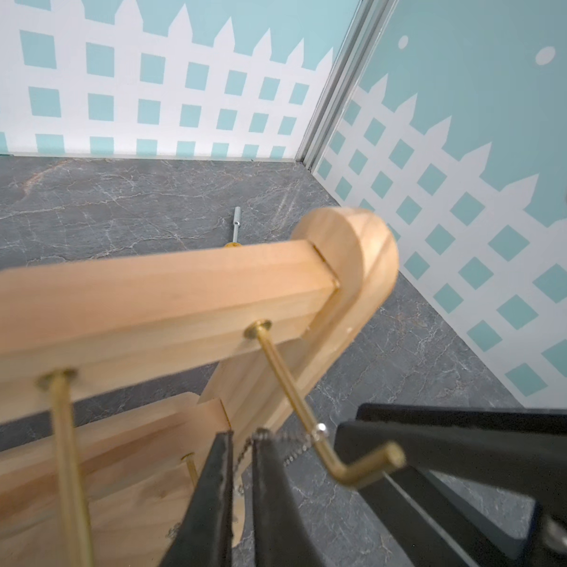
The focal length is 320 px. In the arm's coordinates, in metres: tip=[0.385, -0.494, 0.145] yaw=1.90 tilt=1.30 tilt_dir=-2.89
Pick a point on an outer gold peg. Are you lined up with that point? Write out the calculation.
Outer gold peg: at (293, 398)
Spot straight below the gripper: (241, 454)
Offset right in the image ≈ -0.003 m
Offset up in the image ≈ -0.005 m (measured in the arm's xy plane; from this camera angle, the point appears above the landing spot)
Image right, in the arm's axes = (cos(yaw), sin(yaw)) = (cos(1.90), sin(1.90)) = (-0.323, 0.946)
Image up, in the arm's axes = (-sin(yaw), cos(yaw)) = (-0.946, -0.323)
Move = offset right × image right + offset up × image up = -0.003 × (-0.323, 0.946) + (-0.005) × (-0.946, -0.323) = (0.006, -0.001) m
Target = tip + move = (0.385, -0.494) + (0.006, -0.001) = (0.391, -0.495) m
Length of the move = √(0.006² + (-0.001)²) = 0.006 m
Lined up (within 0.02 m)? 0.006 < 0.02, so yes
